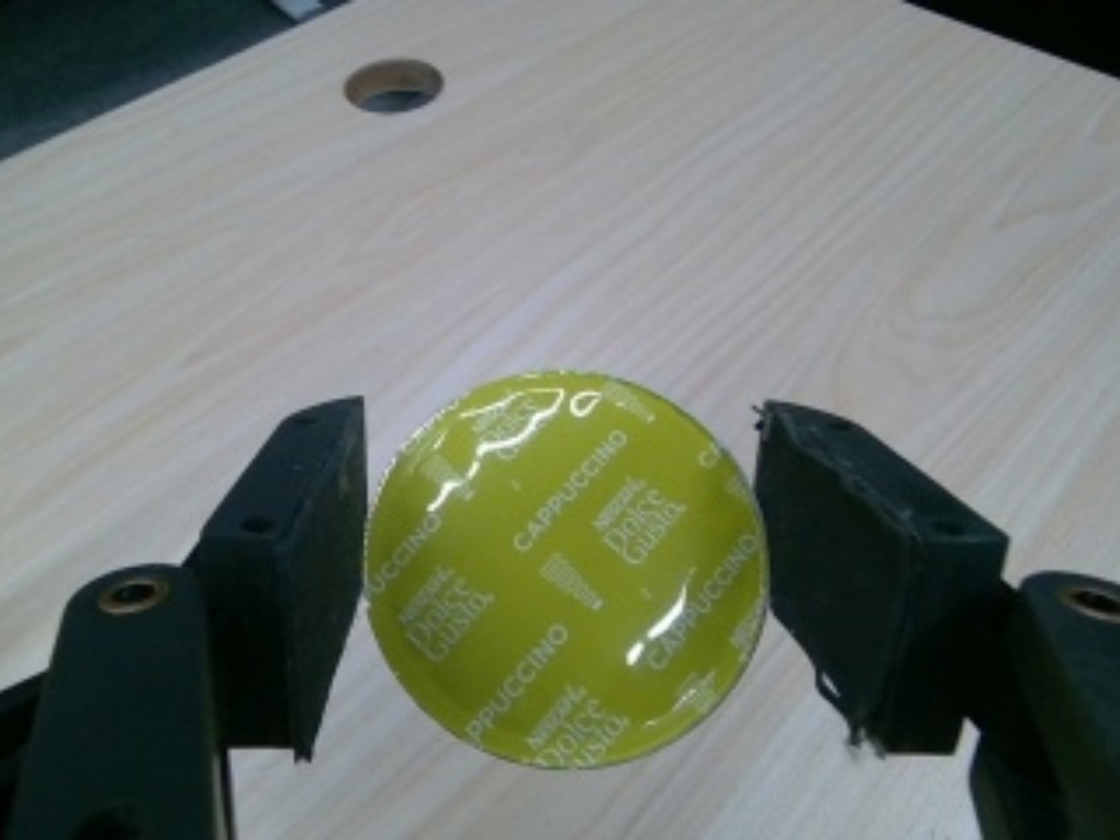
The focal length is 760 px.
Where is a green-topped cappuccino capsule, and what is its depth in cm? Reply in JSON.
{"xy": [565, 533], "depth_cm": 8.5}
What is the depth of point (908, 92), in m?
0.37
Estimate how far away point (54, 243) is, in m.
0.32
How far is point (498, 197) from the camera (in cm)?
32.6
